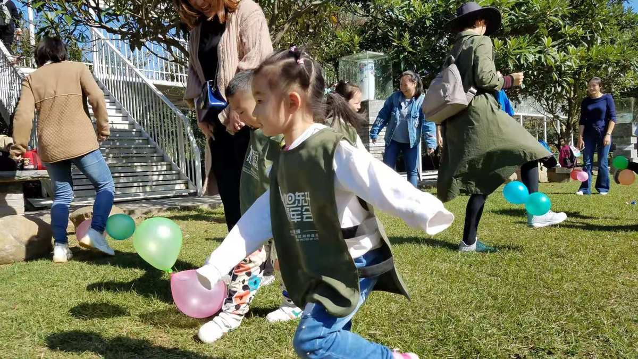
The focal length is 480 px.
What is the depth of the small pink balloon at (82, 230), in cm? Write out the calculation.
Edge pixels: (90, 219), (78, 241)
Physical span: about 21.4 cm
Apparent span = sqrt((90 - 78)^2 + (241 - 219)^2) = 25 px
Depth = focal length * physical span / apparent span = 480 * 21.4 / 25 = 410.9 cm
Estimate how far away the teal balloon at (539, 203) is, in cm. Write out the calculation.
Edge pixels: (525, 203), (551, 203)
Physical span: about 21.8 cm
Apparent span = 551 - 525 = 26 px
Depth = focal length * physical span / apparent span = 480 * 21.8 / 26 = 402.5 cm
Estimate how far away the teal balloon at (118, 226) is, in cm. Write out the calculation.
Edge pixels: (105, 226), (135, 226)
Physical span: about 22.6 cm
Apparent span = 135 - 105 = 30 px
Depth = focal length * physical span / apparent span = 480 * 22.6 / 30 = 361.6 cm
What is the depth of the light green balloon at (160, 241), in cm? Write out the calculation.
Edge pixels: (161, 217), (161, 270)
Physical span: about 27.2 cm
Apparent span = 270 - 217 = 53 px
Depth = focal length * physical span / apparent span = 480 * 27.2 / 53 = 246.3 cm
